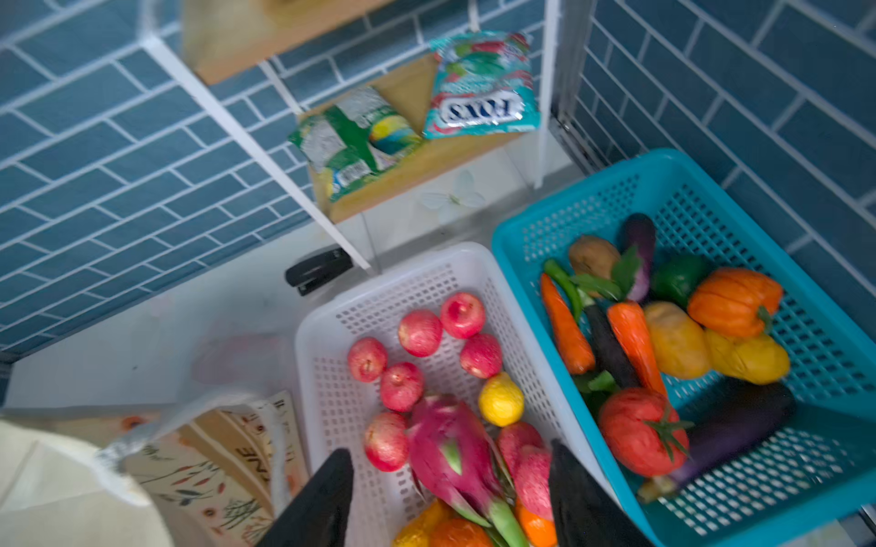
To bring the shelf rack seen at x=235, y=33 to the middle of the view, should the viewport pan left or right?
Left.

In an upside-down mirrored copy of this picture, flipped only top to bottom, which half holds the part of the teal basket seen at x=804, y=479: left or right?
Right.

